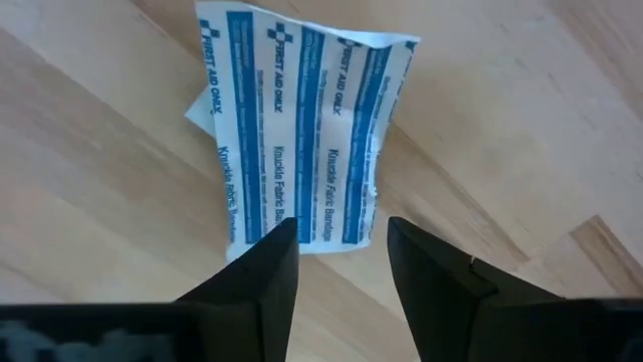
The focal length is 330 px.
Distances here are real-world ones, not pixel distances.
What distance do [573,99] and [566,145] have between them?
15 millimetres

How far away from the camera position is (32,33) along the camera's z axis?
0.10m

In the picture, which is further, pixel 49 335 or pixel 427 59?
pixel 427 59

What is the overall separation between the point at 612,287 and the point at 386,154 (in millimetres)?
111

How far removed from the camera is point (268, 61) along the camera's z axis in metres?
0.09

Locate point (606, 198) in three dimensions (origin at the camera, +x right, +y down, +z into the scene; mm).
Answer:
(101, 6, 114)

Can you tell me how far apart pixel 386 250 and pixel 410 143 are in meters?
0.04

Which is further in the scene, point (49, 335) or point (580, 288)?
point (580, 288)

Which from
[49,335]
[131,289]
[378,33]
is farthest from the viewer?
[131,289]

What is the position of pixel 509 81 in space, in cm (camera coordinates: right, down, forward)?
(5.8, -3.0, 9.9)

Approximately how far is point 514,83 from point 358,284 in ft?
0.29

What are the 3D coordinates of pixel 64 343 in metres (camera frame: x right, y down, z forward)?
(-0.027, 0.017, 0.034)

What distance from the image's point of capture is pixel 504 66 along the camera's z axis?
0.318 feet

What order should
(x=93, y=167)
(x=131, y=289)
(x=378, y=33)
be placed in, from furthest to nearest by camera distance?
1. (x=131, y=289)
2. (x=93, y=167)
3. (x=378, y=33)

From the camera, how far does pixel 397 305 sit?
0.445ft

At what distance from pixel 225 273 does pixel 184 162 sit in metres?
0.06

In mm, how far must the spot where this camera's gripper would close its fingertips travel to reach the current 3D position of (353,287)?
33

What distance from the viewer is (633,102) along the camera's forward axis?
3.96 inches

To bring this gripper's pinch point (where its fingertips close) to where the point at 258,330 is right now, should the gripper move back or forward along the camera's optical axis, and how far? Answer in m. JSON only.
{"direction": "back", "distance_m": 0.051}

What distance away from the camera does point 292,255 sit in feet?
0.29

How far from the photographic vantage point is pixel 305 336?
142mm

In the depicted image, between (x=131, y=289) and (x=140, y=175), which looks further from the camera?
(x=131, y=289)

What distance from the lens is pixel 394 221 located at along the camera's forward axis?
101mm

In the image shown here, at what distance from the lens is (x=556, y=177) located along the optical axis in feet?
0.36

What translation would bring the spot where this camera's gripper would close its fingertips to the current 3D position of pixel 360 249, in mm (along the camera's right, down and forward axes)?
(5, 8, 15)

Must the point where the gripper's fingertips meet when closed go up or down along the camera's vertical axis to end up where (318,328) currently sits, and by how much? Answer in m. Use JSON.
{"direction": "down", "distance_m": 0.045}

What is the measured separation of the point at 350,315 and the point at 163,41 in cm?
12.1
